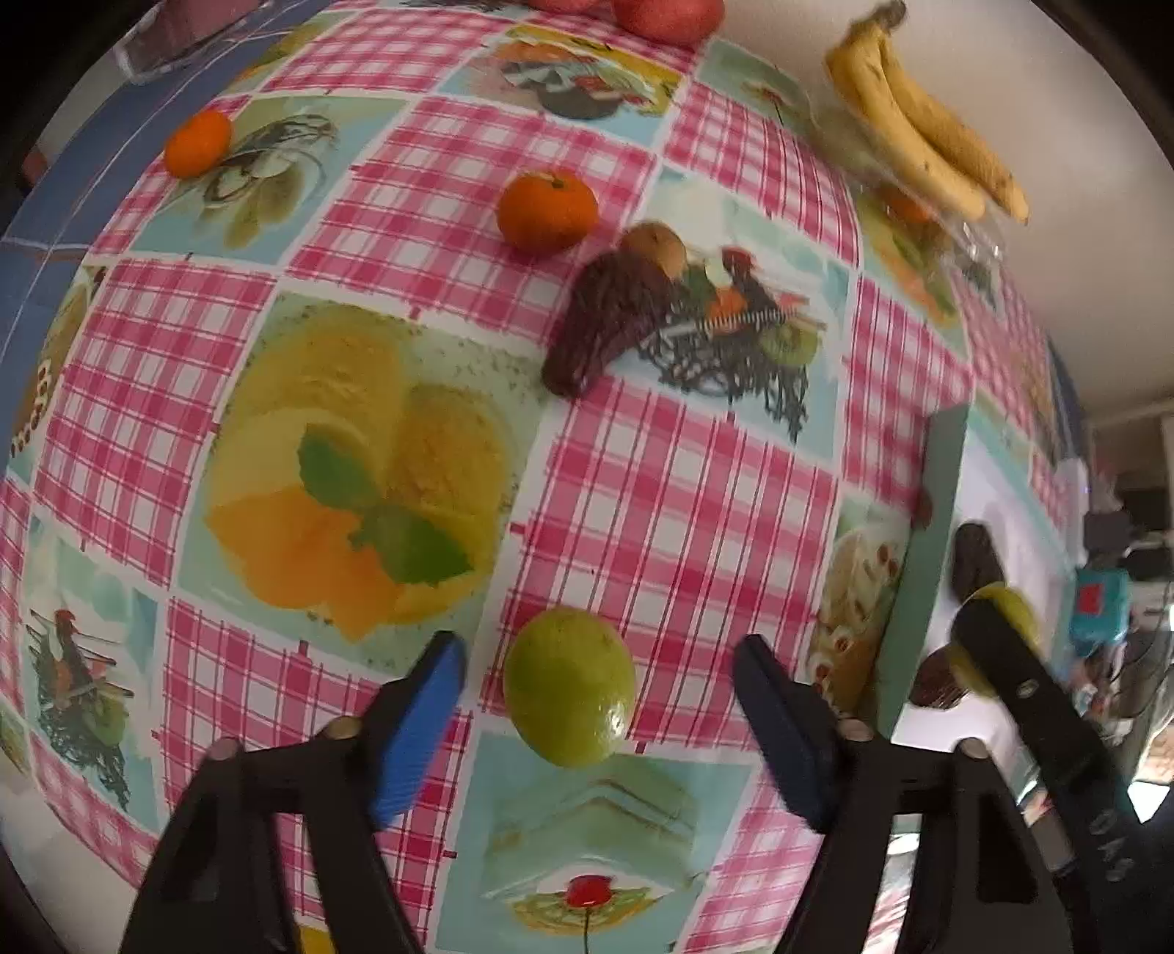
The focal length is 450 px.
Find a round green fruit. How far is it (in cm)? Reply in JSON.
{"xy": [569, 667], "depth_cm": 11.4}
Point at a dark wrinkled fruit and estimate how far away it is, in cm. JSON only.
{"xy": [621, 296], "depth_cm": 12.7}
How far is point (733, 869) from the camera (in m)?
0.157
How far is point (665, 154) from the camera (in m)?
0.167
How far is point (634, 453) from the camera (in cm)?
15.7
